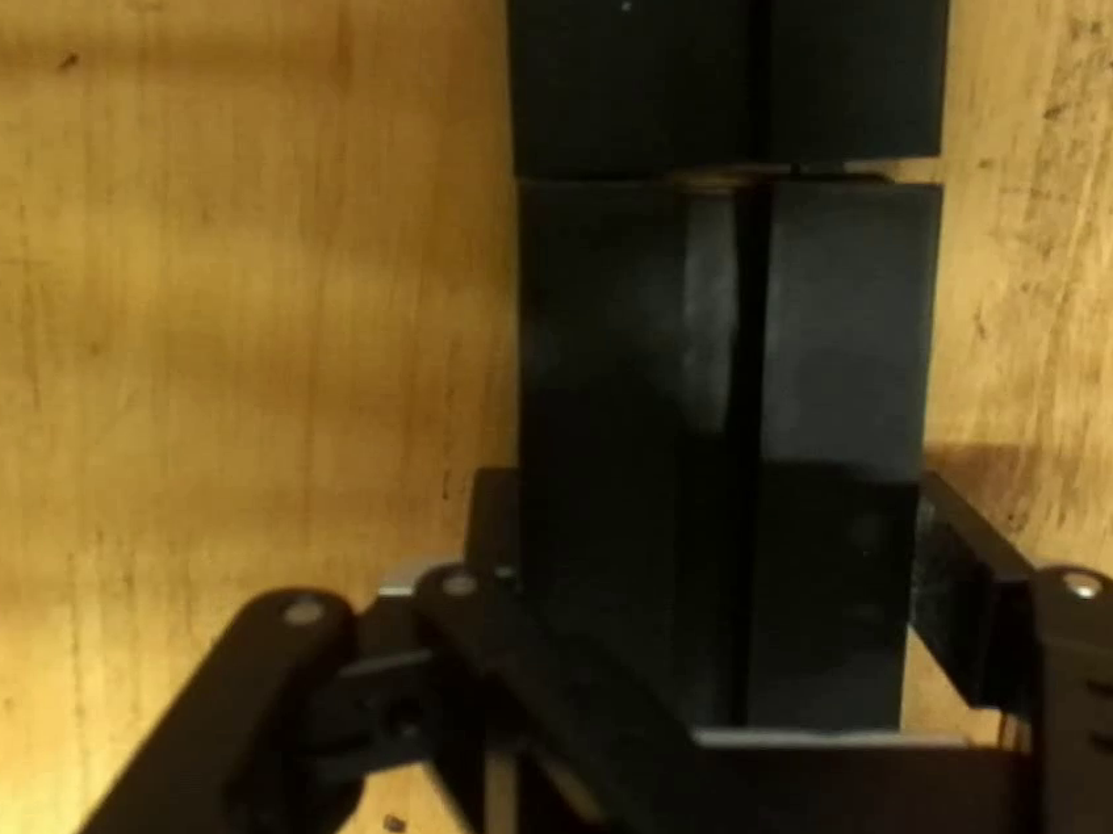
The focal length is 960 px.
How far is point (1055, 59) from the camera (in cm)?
15.3
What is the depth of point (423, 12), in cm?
15.2
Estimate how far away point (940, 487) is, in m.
0.151
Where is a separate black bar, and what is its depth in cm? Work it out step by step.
Position in the image: (850, 289)
Edges: (760, 449), (921, 460)
Span in the image = sqrt((921 - 760)**2 + (460 - 449)**2) = 161 px
Real span ~ 2.4 cm
Depth = focal length * real span / span in the image = 960 * 2.4 / 161 = 14.3 cm
